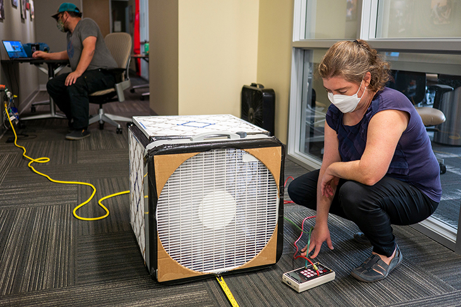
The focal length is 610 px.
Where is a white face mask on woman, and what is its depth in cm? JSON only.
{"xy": [346, 100], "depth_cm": 258.8}
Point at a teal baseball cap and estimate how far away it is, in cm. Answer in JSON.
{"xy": [66, 9], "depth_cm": 481.5}
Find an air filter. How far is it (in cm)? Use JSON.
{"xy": [205, 196], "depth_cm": 258.7}
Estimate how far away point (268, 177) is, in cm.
264.9
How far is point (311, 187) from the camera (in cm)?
288.4
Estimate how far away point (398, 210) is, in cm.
265.4
